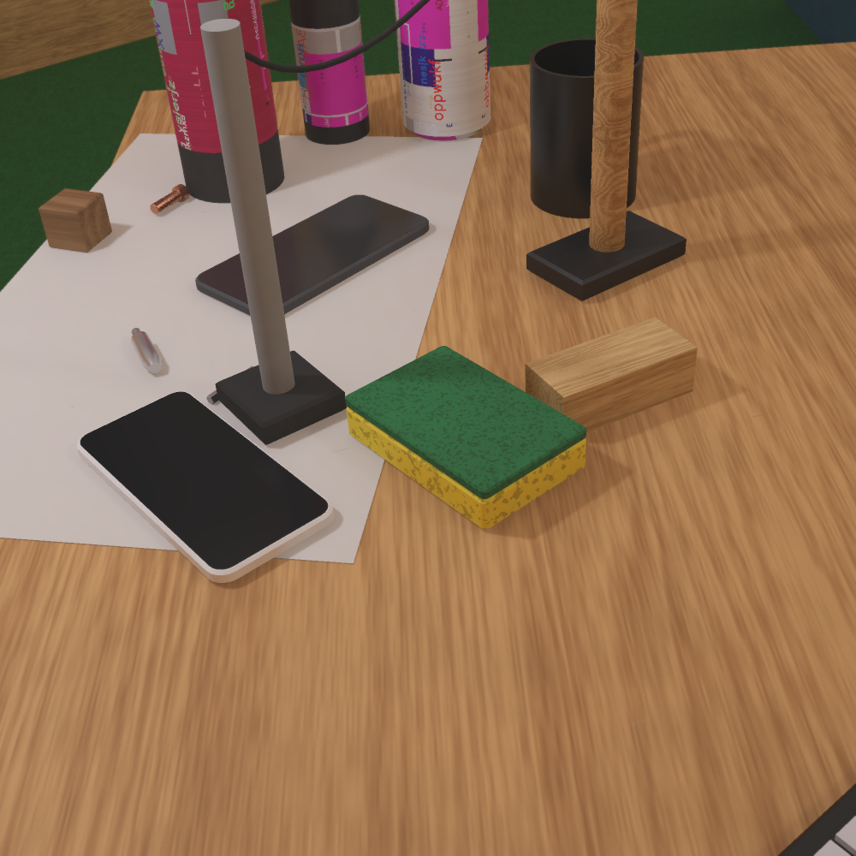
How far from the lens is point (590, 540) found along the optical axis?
0.549 metres

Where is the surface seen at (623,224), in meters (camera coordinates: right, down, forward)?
(0.124, -0.129, 0.733)

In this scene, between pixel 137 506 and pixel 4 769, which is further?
pixel 137 506

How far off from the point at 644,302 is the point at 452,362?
157mm

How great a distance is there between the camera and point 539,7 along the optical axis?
3.505 meters

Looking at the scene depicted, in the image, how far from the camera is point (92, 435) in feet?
2.048

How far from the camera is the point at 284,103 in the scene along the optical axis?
3.345ft

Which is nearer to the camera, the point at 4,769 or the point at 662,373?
the point at 4,769

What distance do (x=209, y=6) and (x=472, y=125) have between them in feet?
0.783

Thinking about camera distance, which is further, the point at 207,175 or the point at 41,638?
the point at 207,175

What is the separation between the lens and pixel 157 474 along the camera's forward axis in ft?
1.948

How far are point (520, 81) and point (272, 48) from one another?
2501 mm

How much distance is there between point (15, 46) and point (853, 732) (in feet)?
10.879

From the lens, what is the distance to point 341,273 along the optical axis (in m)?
0.754

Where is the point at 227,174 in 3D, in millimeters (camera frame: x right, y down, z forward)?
(-97, -123, 559)

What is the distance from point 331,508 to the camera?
0.567 m

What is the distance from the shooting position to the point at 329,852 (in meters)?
0.424
